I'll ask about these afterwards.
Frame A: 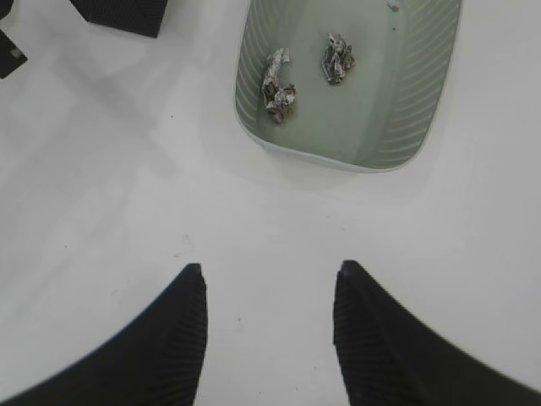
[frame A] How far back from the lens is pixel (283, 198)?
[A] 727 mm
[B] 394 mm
[B] 394 mm
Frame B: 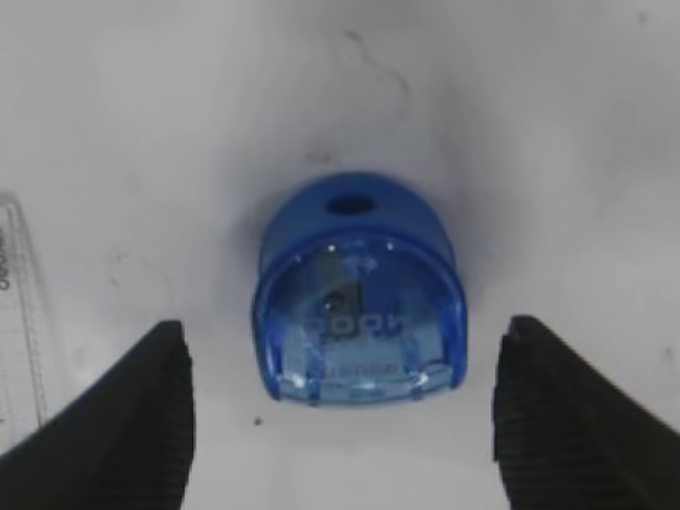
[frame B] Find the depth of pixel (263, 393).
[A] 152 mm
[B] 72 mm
[A] 152 mm
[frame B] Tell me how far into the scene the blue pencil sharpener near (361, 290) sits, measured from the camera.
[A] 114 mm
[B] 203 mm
[A] 114 mm
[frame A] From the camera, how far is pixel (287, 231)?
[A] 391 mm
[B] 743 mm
[A] 391 mm
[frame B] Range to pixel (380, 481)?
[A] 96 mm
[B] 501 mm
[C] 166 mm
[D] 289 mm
[C] 166 mm
